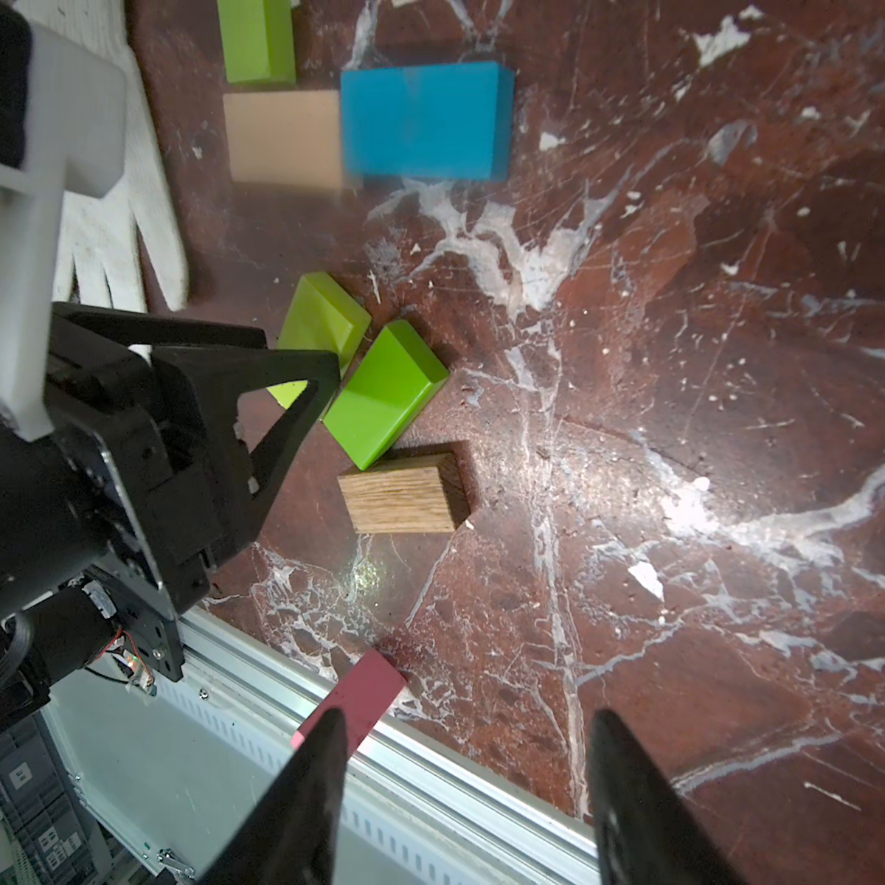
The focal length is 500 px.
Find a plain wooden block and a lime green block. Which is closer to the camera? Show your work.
Plain wooden block: at (405, 495), depth ≈ 22.1 cm
Lime green block: at (400, 373), depth ≈ 19.9 cm
Comparison: 19.9 < 22.1
Closer to the camera: lime green block
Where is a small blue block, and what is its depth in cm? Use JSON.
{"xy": [425, 118], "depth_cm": 16.2}
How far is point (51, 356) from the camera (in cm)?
14.7
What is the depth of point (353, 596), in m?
0.285
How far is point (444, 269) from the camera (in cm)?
19.2
